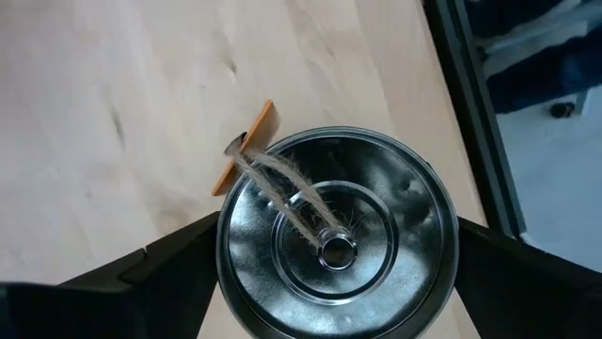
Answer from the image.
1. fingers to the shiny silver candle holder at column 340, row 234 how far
2.3 cm, roughly.
